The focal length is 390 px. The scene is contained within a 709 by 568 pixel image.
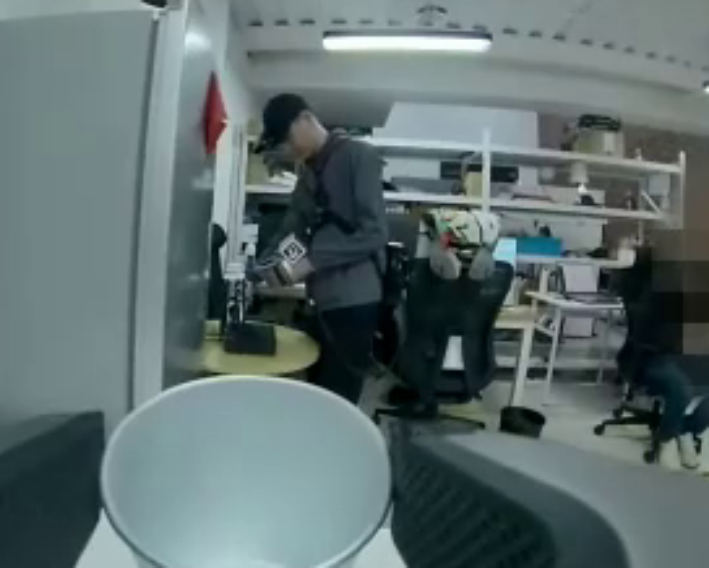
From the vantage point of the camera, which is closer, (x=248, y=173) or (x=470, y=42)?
(x=470, y=42)

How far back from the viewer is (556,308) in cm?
284.9

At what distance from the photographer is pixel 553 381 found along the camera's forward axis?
3268mm

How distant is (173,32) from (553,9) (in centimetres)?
330.5

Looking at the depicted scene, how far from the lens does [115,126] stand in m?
0.499

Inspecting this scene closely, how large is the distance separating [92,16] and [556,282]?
3.416 meters

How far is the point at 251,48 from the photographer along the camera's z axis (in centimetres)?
301.1

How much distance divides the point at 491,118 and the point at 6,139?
168.26 inches

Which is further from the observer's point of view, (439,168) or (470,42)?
(439,168)

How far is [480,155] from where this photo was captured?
3172mm

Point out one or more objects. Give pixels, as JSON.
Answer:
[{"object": "held cup", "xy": [243, 545]}, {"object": "person", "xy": [327, 233]}]

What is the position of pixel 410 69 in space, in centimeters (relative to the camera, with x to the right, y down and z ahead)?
(60.6, -198.4, 343.8)

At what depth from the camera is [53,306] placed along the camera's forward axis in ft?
1.698

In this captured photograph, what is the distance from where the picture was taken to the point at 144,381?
1.840ft

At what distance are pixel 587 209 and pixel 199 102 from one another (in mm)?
3411

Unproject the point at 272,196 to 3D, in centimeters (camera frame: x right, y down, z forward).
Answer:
(-73.5, -80.0, 348.2)

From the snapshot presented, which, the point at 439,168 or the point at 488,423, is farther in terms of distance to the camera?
the point at 439,168

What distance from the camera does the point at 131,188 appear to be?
520mm
